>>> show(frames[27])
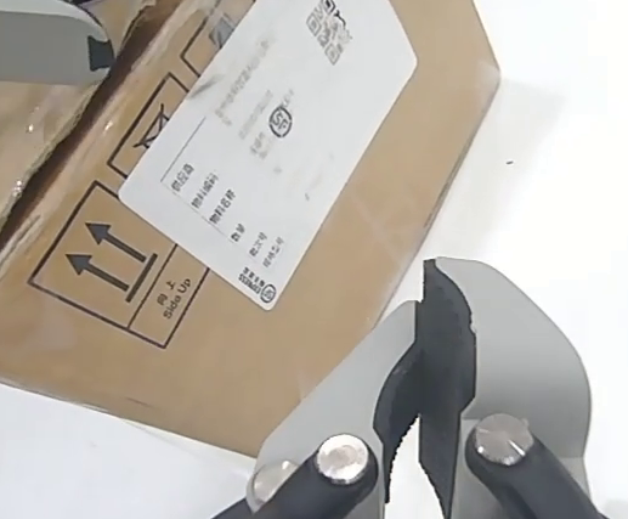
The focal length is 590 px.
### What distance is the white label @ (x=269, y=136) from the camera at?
Around 8.4 in

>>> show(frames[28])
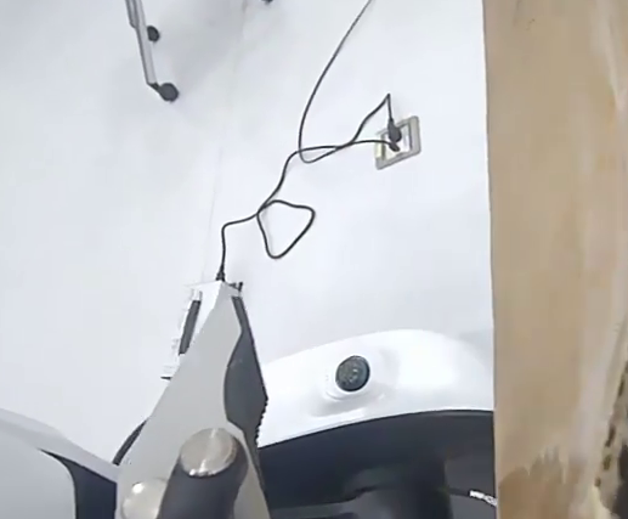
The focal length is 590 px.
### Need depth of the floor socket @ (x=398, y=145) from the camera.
Around 55.4 in

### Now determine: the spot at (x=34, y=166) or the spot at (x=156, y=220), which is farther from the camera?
The spot at (x=34, y=166)

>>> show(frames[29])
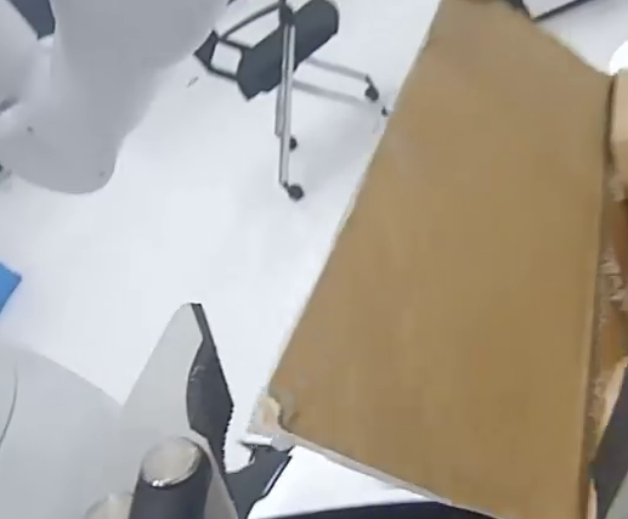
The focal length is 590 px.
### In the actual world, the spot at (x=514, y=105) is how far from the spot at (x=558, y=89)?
Around 1.8 in

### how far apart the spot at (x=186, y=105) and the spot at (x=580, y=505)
Around 154.2 in

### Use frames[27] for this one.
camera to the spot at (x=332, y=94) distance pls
Around 9.0 in

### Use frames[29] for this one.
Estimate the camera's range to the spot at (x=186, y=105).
Around 152.2 in

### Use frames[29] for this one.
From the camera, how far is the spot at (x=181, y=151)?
Around 133.3 in

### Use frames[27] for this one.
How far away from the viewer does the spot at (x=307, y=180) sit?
Around 9.1 in

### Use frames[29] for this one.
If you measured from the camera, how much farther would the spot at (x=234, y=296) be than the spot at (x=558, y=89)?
Around 70.7 in

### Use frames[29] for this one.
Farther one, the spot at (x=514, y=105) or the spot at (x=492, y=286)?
The spot at (x=514, y=105)

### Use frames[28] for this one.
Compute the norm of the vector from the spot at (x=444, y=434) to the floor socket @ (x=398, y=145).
Around 34.0 in

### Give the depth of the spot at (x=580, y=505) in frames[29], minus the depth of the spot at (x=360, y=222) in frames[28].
-46.5 in

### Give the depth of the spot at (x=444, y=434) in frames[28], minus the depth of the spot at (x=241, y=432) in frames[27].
18.2 in

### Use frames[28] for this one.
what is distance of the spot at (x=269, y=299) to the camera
Around 57.1 in

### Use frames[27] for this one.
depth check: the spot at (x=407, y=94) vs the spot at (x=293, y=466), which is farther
The spot at (x=407, y=94)

